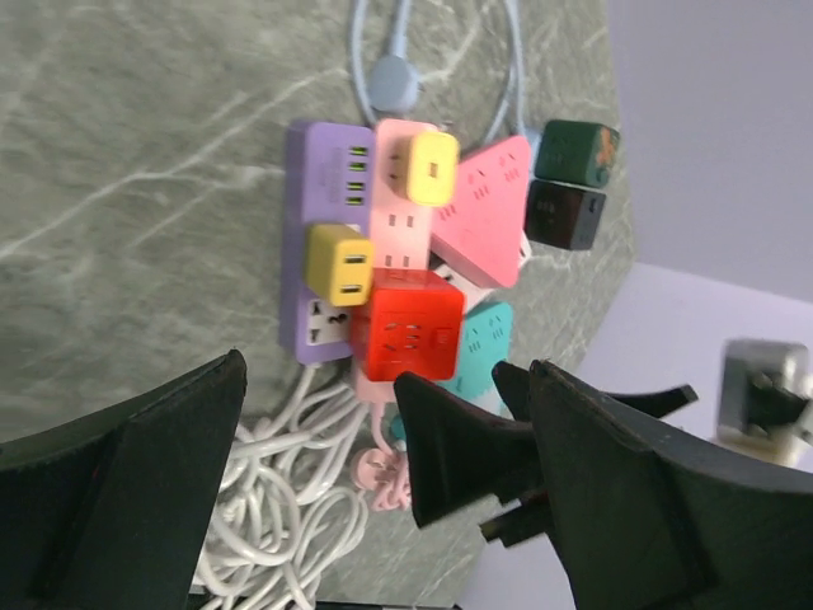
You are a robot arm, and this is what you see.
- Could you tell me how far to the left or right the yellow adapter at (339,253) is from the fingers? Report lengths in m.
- 0.031 meters left.
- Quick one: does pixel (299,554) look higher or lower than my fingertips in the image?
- Lower.
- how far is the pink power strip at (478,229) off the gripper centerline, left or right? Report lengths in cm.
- 6.3 centimeters right.
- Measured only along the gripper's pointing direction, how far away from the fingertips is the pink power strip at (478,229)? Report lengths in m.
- 0.231 meters.
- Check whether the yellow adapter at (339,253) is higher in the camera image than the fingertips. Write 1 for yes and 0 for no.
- 1.
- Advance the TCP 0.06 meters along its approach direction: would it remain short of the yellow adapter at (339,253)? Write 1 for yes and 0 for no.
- 1
